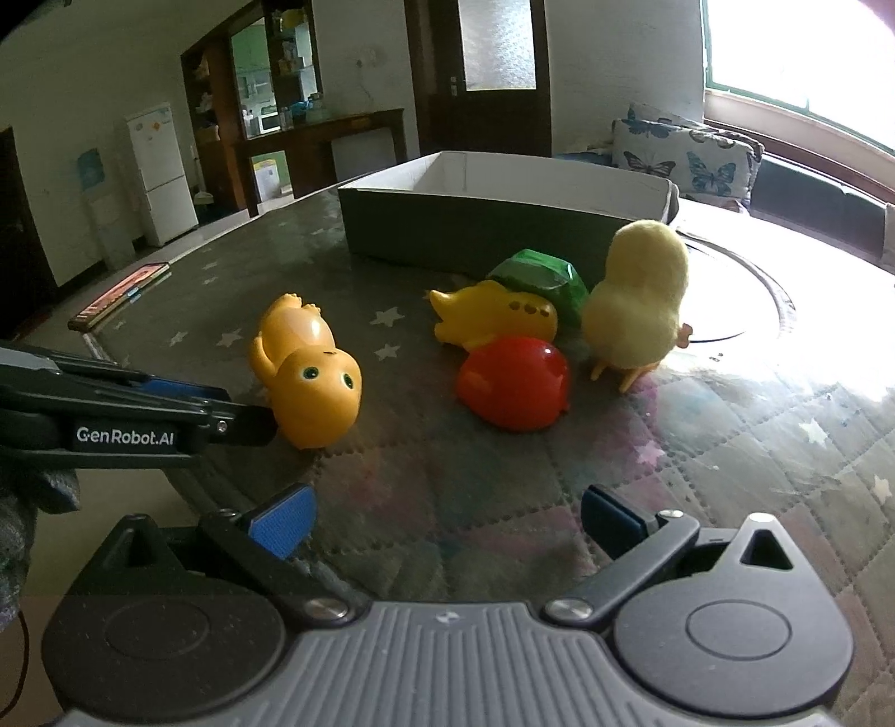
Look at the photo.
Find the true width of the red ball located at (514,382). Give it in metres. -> roughly 0.056 metres
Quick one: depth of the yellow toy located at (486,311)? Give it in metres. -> roughly 0.227 metres
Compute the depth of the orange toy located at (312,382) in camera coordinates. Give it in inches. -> roughly 6.7 inches
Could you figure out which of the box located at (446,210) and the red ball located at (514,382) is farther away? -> the box
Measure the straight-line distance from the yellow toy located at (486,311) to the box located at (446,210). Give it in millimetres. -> roughly 120 millimetres
